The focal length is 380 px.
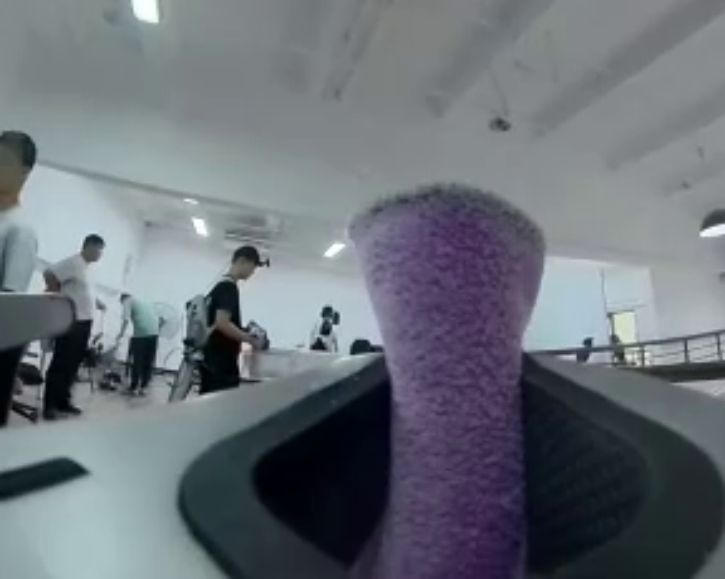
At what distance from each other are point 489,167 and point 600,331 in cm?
324.0

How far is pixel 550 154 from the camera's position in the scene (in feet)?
14.046

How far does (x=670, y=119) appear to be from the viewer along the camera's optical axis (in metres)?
3.168

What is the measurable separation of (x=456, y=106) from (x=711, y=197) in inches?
169.04

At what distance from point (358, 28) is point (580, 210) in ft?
12.111

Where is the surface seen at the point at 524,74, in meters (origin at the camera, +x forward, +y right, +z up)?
(3.098, 1.590, 2.102)

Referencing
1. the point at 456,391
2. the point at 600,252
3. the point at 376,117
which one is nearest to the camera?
the point at 456,391

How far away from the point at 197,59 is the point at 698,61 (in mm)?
5054

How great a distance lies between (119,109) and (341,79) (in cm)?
212.0

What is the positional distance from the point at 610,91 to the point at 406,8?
237.2 cm

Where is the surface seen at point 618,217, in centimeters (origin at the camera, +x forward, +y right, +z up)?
(451.7, 357.3, 83.5)

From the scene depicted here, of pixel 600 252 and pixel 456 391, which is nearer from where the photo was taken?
pixel 456 391

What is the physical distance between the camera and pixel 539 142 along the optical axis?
13.921ft

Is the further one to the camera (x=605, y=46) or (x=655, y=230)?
(x=655, y=230)

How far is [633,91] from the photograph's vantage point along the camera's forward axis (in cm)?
292.1

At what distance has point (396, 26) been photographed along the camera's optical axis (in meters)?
2.640

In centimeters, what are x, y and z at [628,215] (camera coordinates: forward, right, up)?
(454.7, 379.2, 87.5)

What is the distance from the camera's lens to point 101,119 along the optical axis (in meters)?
3.032

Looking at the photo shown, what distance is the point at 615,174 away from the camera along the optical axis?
4500 mm

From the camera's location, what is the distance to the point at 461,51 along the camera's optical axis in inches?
113.53

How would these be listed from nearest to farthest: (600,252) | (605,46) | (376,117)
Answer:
(605,46)
(376,117)
(600,252)

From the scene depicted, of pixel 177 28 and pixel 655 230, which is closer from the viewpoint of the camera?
pixel 177 28

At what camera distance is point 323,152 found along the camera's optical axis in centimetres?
362.3
